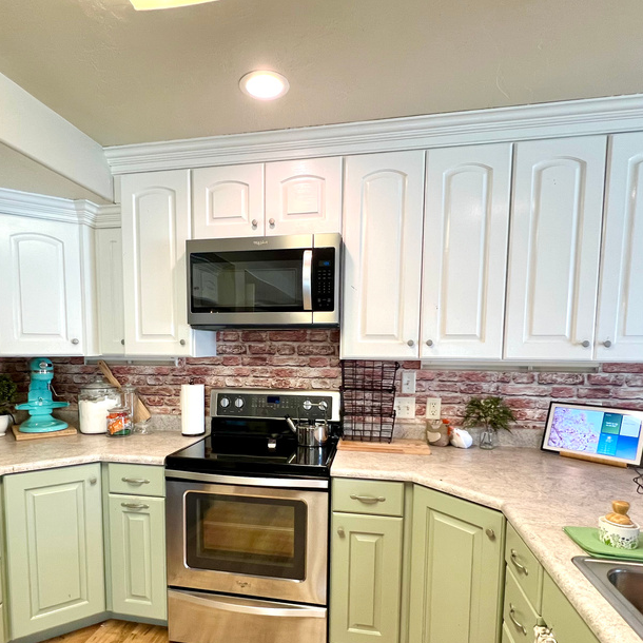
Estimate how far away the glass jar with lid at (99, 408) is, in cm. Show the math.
Endpoints: (99, 377), (99, 434)
Real span ~ 32.1 cm
Span in the image = 434 - 377 = 57 px
Focal length ~ 440 px
Depth = focal length * real span / span in the image = 440 * 32.1 / 57 = 247.8 cm
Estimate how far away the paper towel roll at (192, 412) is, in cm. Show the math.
Endpoints: (192, 384), (193, 435)
Real span ~ 28.0 cm
Span in the image = sqrt((193 - 192)**2 + (435 - 384)**2) = 51 px
Depth = focal length * real span / span in the image = 440 * 28.0 / 51 = 241.6 cm
